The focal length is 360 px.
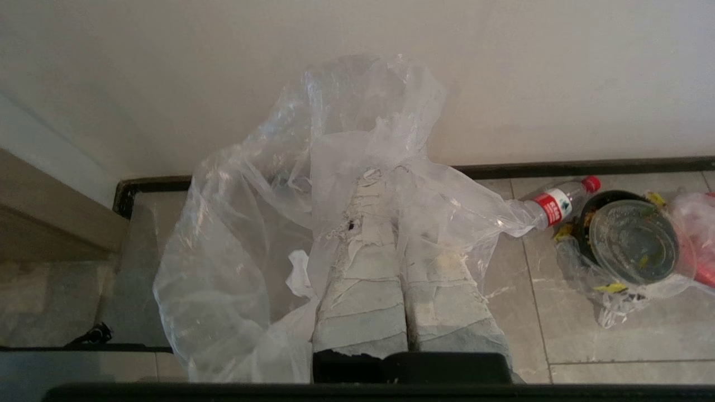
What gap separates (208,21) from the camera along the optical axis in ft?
1.331

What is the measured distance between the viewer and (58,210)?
0.575 metres

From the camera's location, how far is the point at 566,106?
570mm

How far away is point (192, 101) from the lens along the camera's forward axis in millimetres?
528

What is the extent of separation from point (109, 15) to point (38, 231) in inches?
15.21

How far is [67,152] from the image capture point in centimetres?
61.1

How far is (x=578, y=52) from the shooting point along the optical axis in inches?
18.34

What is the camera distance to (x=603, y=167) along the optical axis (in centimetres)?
74.6

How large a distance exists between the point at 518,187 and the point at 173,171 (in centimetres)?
71.0

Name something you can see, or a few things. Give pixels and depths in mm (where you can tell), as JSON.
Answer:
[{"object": "trash bag", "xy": [252, 234]}, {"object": "black bowl", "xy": [629, 240], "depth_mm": 636}, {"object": "plastic bottle", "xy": [553, 206], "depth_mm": 664}]

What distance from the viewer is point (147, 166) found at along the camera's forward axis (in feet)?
2.290

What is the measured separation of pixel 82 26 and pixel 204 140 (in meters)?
0.243

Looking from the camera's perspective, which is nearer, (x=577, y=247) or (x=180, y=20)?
(x=180, y=20)

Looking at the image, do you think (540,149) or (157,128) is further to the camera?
(540,149)

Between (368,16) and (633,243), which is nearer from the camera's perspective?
(368,16)

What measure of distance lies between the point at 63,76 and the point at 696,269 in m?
1.073

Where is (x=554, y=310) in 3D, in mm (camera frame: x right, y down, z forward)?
(358, 197, 650)

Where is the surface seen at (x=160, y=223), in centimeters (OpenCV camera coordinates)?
(-40.9, 4.3, 74.4)
